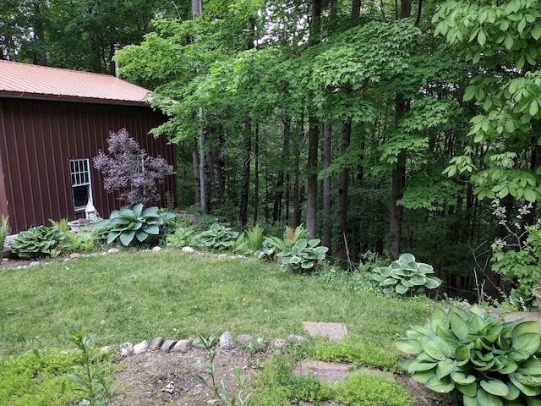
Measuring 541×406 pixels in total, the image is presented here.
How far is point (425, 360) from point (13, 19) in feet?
52.2

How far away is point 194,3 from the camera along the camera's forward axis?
324 inches

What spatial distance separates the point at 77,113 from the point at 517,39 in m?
8.04

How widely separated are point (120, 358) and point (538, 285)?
3654 mm

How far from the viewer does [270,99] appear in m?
6.12

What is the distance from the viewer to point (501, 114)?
3.46 meters

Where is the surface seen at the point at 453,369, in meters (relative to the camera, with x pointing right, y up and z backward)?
(1.12, -1.01, -2.13)

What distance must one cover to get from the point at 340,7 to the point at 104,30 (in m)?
9.66

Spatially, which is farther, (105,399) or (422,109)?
(422,109)

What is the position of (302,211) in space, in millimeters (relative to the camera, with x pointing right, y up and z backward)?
(1315, -333, -14461)

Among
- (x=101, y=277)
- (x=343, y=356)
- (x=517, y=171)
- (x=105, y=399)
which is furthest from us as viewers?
(x=101, y=277)

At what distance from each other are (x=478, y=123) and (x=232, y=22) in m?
5.33

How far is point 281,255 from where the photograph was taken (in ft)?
16.2

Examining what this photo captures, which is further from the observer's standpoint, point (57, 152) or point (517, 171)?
point (57, 152)

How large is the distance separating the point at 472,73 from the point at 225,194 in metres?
10.8

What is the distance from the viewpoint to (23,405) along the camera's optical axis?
7.14 feet

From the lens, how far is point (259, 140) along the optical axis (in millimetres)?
11906

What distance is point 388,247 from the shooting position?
27.2 feet

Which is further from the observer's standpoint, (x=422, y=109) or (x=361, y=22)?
(x=361, y=22)

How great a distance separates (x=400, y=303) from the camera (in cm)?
385

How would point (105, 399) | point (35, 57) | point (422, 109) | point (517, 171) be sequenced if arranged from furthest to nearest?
1. point (35, 57)
2. point (422, 109)
3. point (517, 171)
4. point (105, 399)

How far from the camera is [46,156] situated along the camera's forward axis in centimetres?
725

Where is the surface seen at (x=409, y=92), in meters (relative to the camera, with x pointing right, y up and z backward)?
(2.19, 1.74, -5.48)
